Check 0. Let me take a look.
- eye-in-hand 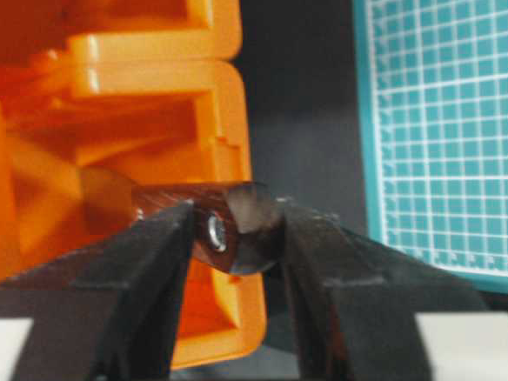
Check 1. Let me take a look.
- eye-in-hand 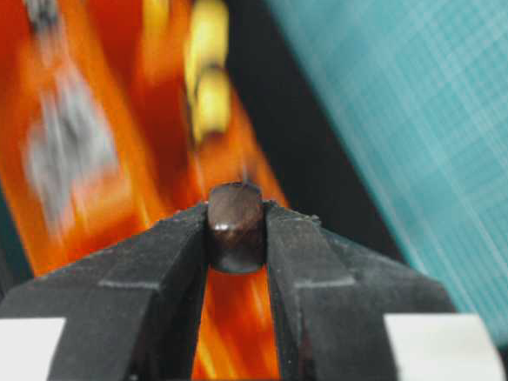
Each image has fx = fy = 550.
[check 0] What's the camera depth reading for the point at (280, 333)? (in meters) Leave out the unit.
0.399
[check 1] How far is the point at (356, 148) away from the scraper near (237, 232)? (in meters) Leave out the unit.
0.459
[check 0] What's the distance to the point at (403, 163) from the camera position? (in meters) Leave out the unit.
0.326
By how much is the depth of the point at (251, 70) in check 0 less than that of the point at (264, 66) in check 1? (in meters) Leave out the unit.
0.263
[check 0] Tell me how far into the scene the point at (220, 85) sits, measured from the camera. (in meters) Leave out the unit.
0.197
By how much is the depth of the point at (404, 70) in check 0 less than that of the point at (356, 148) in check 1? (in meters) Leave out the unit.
0.264
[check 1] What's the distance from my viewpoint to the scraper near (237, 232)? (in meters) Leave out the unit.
0.140
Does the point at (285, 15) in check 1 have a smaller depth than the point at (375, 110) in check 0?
no
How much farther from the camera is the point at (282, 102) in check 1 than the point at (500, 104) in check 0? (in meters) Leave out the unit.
0.375
